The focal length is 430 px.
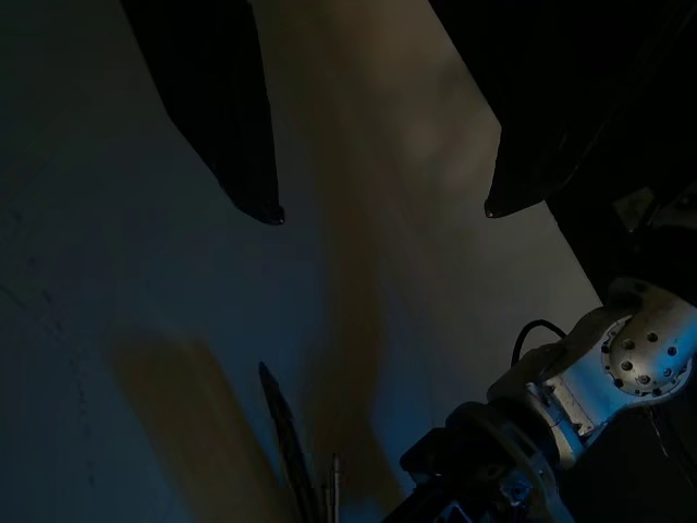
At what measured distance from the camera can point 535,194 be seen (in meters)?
0.092

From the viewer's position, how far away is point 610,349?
23.9cm

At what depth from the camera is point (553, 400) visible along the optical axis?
23.3 cm

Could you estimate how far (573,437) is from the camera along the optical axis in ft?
0.746

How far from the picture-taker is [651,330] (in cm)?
22.8

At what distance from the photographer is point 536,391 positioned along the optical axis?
0.237m

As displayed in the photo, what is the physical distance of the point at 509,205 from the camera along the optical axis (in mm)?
100

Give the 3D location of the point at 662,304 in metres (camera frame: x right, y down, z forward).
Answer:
(0.172, 0.020, 0.234)

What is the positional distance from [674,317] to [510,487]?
0.125 meters

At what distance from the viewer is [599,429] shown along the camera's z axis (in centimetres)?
23.1

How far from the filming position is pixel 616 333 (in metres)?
0.240

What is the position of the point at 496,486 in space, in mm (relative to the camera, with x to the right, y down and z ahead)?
(70, 104, 204)

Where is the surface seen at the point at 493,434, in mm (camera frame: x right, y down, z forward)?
(74, 84, 219)
